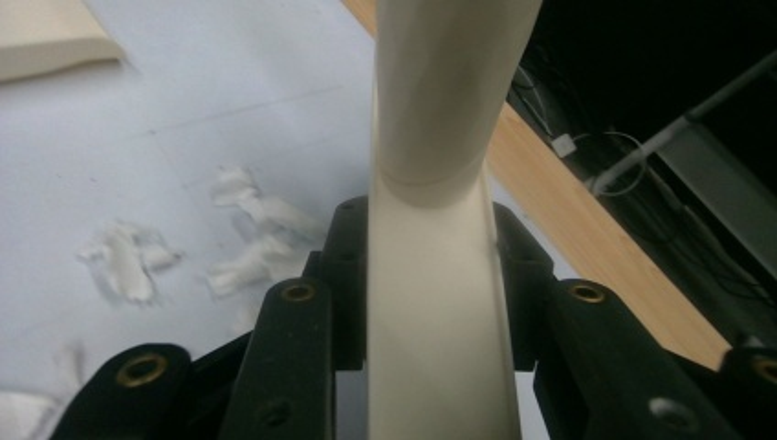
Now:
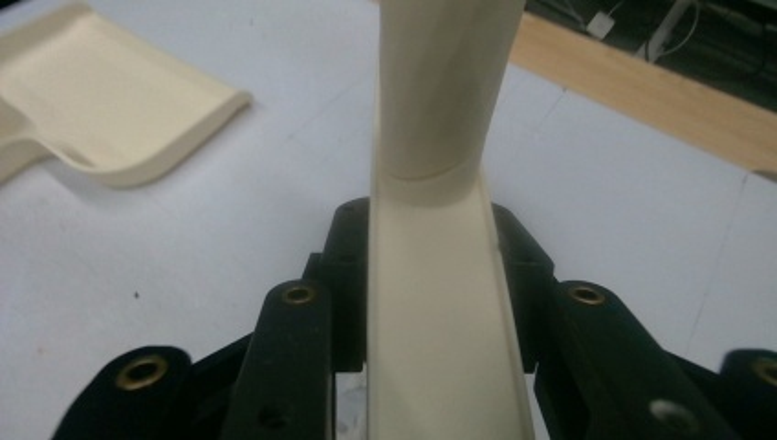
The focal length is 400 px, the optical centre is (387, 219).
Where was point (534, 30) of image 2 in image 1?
[511, 127]
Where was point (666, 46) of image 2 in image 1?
[608, 188]
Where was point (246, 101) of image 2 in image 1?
[113, 56]
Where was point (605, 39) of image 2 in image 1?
[564, 159]
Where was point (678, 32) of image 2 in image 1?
[623, 181]
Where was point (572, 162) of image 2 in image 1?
hidden
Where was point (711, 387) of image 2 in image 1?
on the gripper
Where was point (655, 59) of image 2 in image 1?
[596, 195]
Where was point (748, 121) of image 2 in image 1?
[688, 325]
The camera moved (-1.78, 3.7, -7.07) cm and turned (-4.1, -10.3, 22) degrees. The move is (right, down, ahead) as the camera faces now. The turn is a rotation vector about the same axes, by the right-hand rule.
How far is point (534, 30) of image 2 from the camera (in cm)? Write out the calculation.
Same point in image 1: (511, 127)
Lens distortion: small
Corrected for the turn = (511, 127) rotated by (4.1, 10.3, -22) degrees = (543, 31)
Parallax in x = 543 - 534 = 9 px, too small to triangulate
Estimated depth ≈ 34.3 cm
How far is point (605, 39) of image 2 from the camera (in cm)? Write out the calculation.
Same point in image 1: (564, 159)
Lens distortion: small
Corrected for the turn = (564, 159) rotated by (4.1, 10.3, -22) degrees = (614, 38)
Parallax in x = 614 - 605 = 9 px, too small to triangulate
Estimated depth ≈ 140.9 cm
